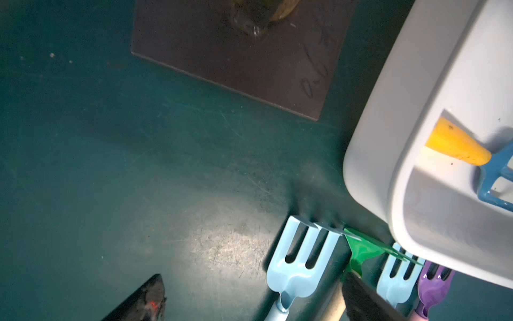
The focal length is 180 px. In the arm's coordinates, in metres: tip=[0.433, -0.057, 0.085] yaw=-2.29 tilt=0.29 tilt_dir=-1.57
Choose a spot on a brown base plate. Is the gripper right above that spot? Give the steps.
Brown base plate: pixel (236, 55)
Where the gripper would land: (236, 205)
Error right in the image ≈ 0.003 m
Error up in the image ≈ 0.113 m
Image right, in the arm's axes = (cos(yaw), sin(yaw)) = (cos(-2.29), sin(-2.29)) = (-0.659, -0.752)
Image up, in the arm's axes = (-sin(yaw), cos(yaw)) = (0.752, -0.659)
Move = error right × image right + error up × image up = 0.003 × (-0.659, -0.752) + 0.113 × (0.752, -0.659) = (0.083, -0.077) m
Target = tip + move = (0.433, -0.057) + (0.083, -0.077) = (0.516, -0.134) m
Distance to move = √(0.083² + (-0.077)²) = 0.113 m
Lined up (within 0.02 m)? 0.113 ≥ 0.02, so no
